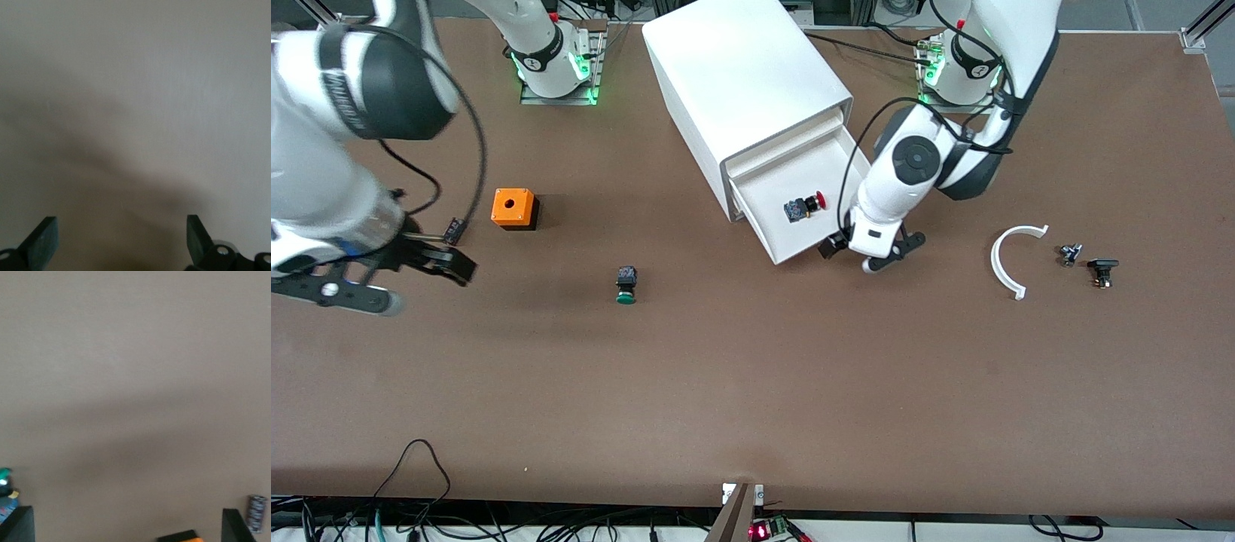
(1) Depth to the green-capped button seen at x=1, y=490, please.
Solution: 0.502 meters.
(2) I'd like the distance from the camera to the point at x=182, y=503.
Solution: 0.564 meters.
(3) Please give distance of the point at x=132, y=502 from the green-capped button seen at x=1, y=490.
Solution: 0.208 meters.
(4) Depth reading at the point at x=46, y=415?
Solution: 0.522 meters.
